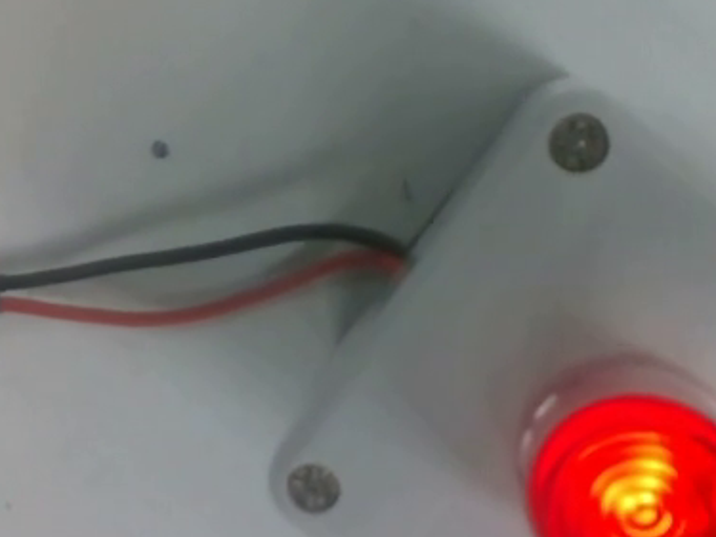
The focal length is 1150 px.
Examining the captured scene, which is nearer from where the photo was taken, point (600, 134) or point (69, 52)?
point (600, 134)

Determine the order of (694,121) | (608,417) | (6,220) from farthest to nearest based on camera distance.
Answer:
(6,220) > (694,121) > (608,417)

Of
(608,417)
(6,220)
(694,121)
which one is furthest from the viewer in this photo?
(6,220)

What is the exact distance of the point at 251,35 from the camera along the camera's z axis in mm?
215

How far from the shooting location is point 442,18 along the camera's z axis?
0.210 meters

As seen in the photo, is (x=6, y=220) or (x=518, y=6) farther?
(x=6, y=220)

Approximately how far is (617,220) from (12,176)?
0.421 feet

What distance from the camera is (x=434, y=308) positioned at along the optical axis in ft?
0.499

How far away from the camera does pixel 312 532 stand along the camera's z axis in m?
0.162

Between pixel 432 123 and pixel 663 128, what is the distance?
42 millimetres

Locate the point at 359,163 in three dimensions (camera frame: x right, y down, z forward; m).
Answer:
(0.000, -0.020, 0.217)

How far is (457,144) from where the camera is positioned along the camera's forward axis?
214mm

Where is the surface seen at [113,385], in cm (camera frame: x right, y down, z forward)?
(-4.9, 2.3, 23.2)

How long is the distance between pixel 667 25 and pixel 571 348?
3.19 inches

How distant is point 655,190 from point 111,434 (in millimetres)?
131

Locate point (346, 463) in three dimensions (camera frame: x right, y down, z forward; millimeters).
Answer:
(-2, 27, 158)

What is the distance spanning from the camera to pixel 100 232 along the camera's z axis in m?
0.226

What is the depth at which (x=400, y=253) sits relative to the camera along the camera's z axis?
0.707ft

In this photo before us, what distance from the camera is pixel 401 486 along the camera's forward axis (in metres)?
0.158

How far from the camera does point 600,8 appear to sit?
20.6cm

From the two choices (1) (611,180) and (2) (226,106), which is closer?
(1) (611,180)
